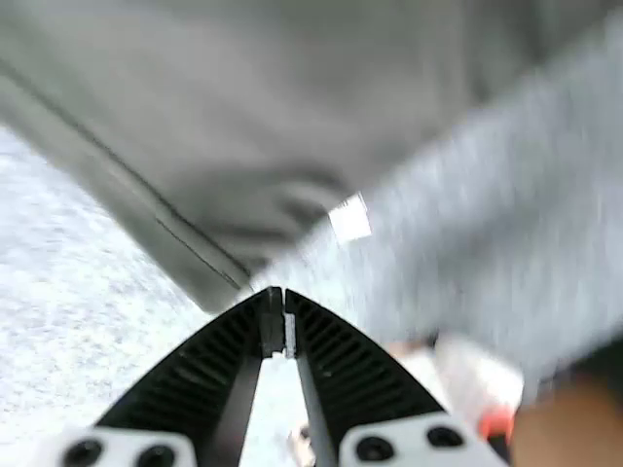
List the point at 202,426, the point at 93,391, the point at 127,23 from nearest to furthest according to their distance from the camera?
1. the point at 202,426
2. the point at 127,23
3. the point at 93,391

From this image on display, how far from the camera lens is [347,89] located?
0.167m

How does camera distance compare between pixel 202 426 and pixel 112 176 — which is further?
pixel 112 176

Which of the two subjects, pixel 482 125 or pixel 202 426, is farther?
pixel 482 125

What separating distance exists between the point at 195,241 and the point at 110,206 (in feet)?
0.122

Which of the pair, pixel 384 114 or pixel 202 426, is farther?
pixel 384 114

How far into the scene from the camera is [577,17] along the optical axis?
0.163m

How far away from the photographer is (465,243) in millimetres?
209

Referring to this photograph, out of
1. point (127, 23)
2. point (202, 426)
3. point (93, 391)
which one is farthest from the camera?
point (93, 391)

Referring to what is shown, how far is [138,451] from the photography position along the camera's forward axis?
0.069m

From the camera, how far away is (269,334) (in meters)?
0.116

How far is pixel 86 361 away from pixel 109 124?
0.127 metres

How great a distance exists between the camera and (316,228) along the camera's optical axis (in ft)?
0.649

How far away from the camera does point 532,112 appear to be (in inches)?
7.04

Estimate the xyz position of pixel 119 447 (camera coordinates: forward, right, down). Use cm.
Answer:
(7.0, -2.8, 3.4)

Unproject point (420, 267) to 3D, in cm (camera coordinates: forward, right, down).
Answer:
(21.3, 5.7, 1.9)

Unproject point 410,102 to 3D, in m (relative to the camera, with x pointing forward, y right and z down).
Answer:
(0.172, 0.042, -0.049)

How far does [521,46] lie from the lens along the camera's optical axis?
16.6cm

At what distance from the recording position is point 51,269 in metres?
0.201

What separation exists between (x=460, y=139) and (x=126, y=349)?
18.6 centimetres

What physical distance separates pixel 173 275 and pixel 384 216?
100 millimetres

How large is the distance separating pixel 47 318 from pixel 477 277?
0.688ft

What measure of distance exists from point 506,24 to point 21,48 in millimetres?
175
